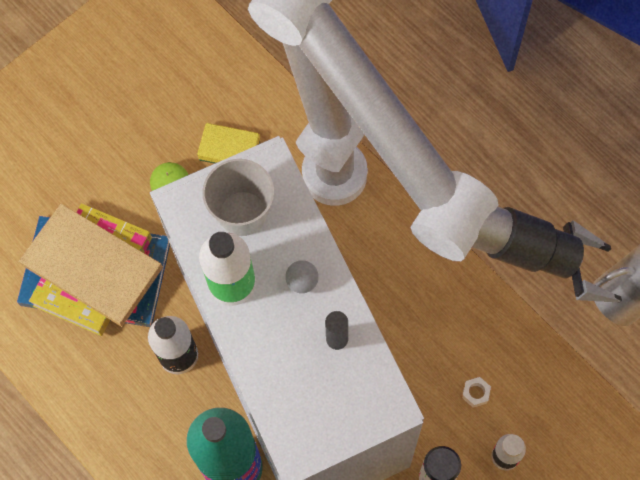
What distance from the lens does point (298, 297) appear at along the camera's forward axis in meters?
1.67

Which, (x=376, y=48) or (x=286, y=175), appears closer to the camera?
(x=286, y=175)

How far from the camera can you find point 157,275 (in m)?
1.99

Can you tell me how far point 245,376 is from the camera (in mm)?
1634

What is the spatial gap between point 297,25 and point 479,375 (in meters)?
0.68

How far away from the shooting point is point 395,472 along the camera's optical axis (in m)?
1.92

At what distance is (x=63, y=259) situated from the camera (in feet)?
6.49

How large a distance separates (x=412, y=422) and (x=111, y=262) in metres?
0.60

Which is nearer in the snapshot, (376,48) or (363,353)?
(363,353)

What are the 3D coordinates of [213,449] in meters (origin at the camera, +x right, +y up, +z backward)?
(-0.139, -0.273, -1.672)

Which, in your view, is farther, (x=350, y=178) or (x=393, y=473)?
(x=350, y=178)

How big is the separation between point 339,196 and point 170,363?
38.0 cm

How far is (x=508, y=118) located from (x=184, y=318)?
106.2 centimetres

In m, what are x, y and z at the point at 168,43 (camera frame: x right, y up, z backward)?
(-0.257, 0.333, -2.178)

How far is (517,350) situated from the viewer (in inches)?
78.39

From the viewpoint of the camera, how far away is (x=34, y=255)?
1980 mm

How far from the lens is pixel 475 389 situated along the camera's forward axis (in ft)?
6.47
